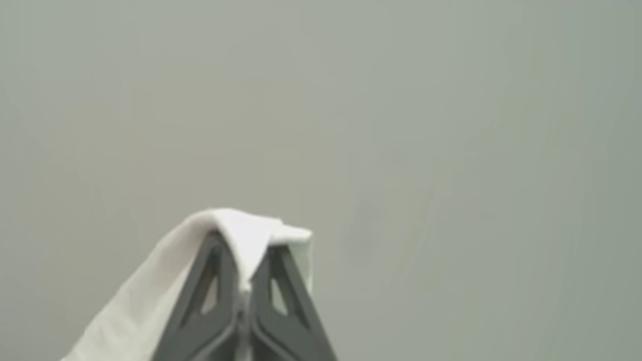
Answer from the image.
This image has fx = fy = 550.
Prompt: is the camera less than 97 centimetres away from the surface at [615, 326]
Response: Yep.

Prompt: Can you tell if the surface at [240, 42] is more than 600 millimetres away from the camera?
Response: Nope.

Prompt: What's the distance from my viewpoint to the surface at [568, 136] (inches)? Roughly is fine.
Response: 15 inches.

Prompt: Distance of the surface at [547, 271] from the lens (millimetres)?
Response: 405 millimetres.

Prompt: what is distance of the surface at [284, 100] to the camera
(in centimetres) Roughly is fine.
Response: 39 centimetres.

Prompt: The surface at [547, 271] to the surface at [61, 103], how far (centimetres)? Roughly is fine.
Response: 37 centimetres.

